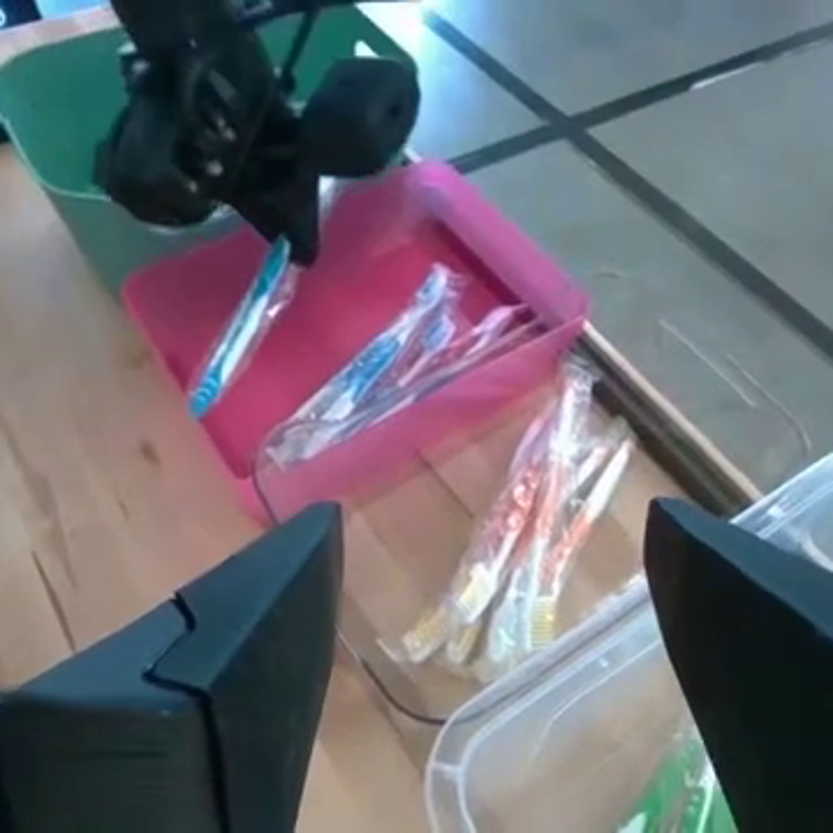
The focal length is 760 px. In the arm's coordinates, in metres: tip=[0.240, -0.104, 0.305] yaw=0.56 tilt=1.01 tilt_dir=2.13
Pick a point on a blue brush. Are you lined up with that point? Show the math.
Blue brush: at (241, 325)
Going straight down, the gripper lands at: (470, 785)
Gap right in the image ≈ -0.123 m
Gap up in the image ≈ 0.243 m
Image right, in the arm's axes = (cos(yaw), sin(yaw)) = (cos(0.56), sin(0.56)) = (0.847, 0.531)
Image up, in the arm's axes = (-sin(yaw), cos(yaw)) = (-0.531, 0.847)
Move = gap right × image right + gap up × image up = -0.123 × (0.847, 0.531) + 0.243 × (-0.531, 0.847) = (-0.233, 0.141) m
Goal = tip + move = (0.240, -0.104) + (-0.233, 0.141) = (0.007, 0.037) m
Distance to move = √((-0.233)² + 0.141²) = 0.272 m
Lined up (within 0.02 m)? 0.272 ≥ 0.02, so no
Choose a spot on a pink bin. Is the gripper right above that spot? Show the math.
Pink bin: at (399, 348)
Going straight down, the gripper lands at: (470, 785)
Gap right in the image ≈ -0.038 m
Gap up in the image ≈ 0.294 m
Image right, in the arm's axes = (cos(yaw), sin(yaw)) = (cos(0.56), sin(0.56)) = (0.847, 0.531)
Image up, in the arm's axes = (-sin(yaw), cos(yaw)) = (-0.531, 0.847)
Move = gap right × image right + gap up × image up = -0.038 × (0.847, 0.531) + 0.294 × (-0.531, 0.847) = (-0.188, 0.229) m
Goal = tip + move = (0.240, -0.104) + (-0.188, 0.229) = (0.052, 0.125) m
Distance to move = √((-0.188)² + 0.229²) = 0.296 m
Lined up (within 0.02 m)? 0.296 ≥ 0.02, so no
